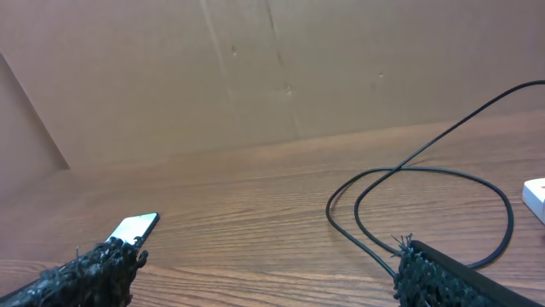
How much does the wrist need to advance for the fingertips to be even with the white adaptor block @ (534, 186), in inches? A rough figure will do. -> 7 in.
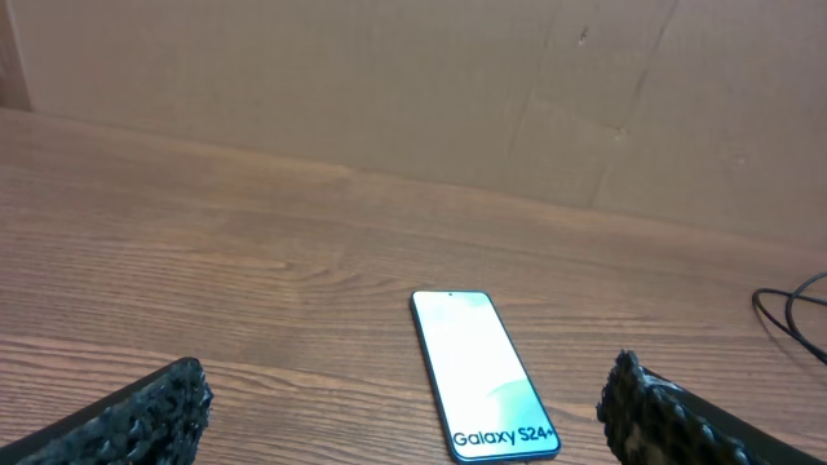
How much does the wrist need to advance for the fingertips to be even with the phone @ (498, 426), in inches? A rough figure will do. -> 5 in.
